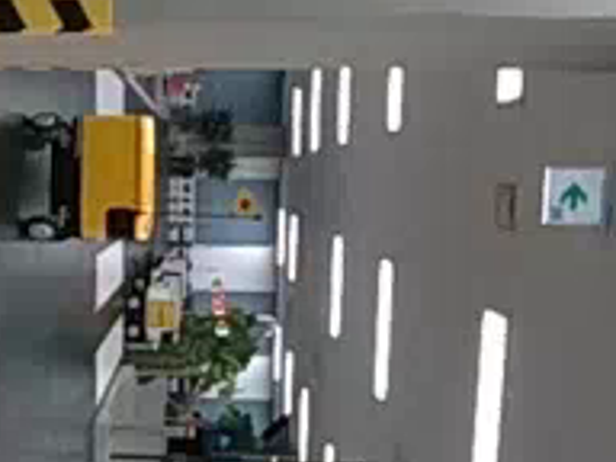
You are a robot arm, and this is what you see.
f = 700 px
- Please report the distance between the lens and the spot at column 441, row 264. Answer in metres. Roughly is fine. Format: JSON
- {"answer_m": 5.1}
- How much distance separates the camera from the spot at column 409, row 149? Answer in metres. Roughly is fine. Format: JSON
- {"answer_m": 6.1}
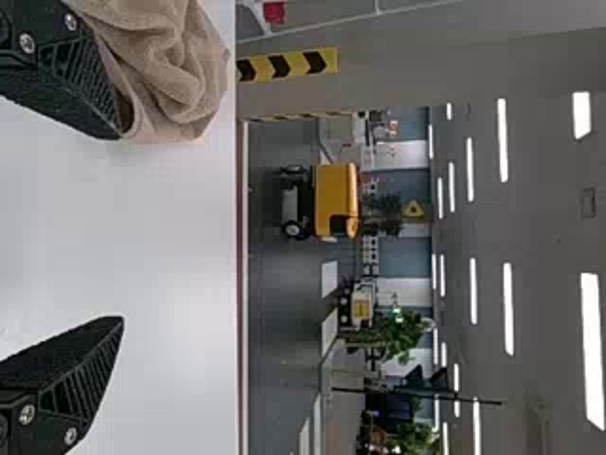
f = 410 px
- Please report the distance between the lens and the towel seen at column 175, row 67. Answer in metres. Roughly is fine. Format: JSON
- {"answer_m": 0.4}
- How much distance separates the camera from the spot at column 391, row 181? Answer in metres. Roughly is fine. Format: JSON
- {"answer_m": 9.6}
